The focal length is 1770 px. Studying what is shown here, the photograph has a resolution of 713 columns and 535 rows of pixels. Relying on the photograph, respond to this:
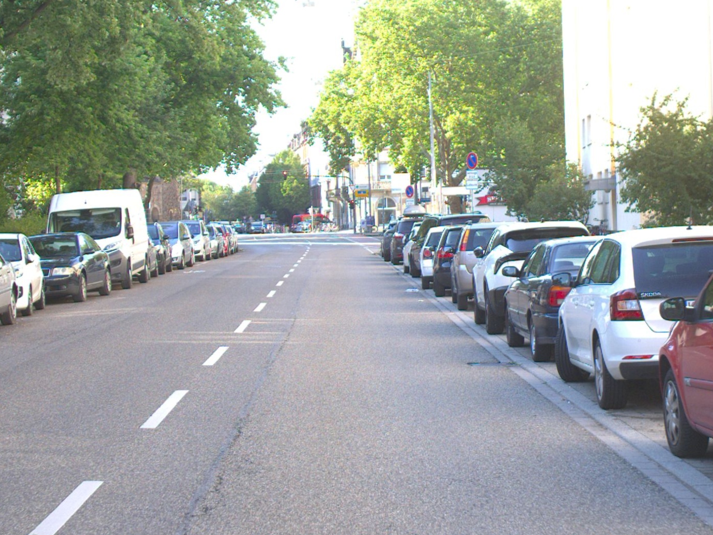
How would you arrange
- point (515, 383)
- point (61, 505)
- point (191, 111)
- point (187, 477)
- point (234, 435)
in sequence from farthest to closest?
1. point (191, 111)
2. point (515, 383)
3. point (234, 435)
4. point (187, 477)
5. point (61, 505)

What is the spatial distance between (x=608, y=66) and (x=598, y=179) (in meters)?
6.97

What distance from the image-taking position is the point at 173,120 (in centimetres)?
7566

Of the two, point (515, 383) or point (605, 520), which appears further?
point (515, 383)

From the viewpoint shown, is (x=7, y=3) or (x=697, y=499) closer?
(x=697, y=499)

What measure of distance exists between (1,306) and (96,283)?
10.0m

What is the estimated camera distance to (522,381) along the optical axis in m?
18.0

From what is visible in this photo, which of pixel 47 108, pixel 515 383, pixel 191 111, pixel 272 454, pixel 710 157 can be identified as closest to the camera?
pixel 272 454

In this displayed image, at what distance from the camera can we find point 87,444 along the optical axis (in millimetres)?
12980

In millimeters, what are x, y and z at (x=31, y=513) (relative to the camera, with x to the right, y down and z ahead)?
(-1788, 1344, 9771)

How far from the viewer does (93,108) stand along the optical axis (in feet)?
203

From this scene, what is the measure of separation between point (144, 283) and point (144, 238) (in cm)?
124

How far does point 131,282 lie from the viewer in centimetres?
4208

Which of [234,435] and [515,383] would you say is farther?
[515,383]

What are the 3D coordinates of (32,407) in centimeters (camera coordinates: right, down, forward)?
(-286, 123, 1570)

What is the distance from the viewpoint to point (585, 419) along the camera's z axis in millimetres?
14512

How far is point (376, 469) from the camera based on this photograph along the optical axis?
11.6m

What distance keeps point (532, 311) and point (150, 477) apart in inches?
425

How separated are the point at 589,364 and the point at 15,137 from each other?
49524 millimetres

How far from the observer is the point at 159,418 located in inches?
579

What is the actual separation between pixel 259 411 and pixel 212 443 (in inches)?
86.7

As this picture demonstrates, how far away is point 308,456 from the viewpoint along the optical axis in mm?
12368

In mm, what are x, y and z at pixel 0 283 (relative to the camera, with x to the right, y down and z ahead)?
(-5227, 230, 26051)
